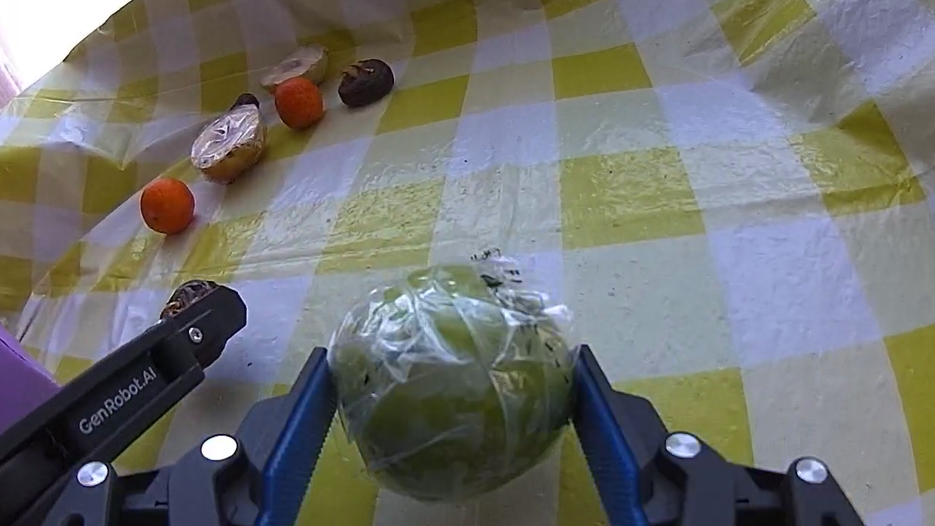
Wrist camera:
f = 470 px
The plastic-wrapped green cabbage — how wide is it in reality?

5.3cm

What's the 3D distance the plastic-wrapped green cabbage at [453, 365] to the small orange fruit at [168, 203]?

27.1cm

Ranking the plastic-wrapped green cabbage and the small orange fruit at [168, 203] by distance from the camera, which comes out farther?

The small orange fruit

